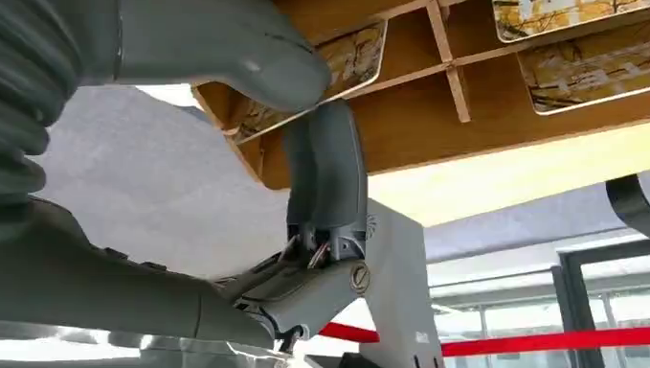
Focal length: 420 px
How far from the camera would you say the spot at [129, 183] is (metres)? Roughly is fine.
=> The spot at [129, 183] sits about 2.07 m away.
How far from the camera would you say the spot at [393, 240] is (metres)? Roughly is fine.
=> The spot at [393, 240] sits about 1.27 m away.
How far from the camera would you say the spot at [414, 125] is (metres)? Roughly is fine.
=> The spot at [414, 125] sits about 0.17 m away.
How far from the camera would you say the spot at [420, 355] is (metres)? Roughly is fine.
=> The spot at [420, 355] sits about 1.20 m away.
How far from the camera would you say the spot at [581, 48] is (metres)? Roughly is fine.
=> The spot at [581, 48] sits about 0.13 m away.
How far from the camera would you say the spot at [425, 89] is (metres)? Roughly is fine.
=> The spot at [425, 89] sits about 0.18 m away.
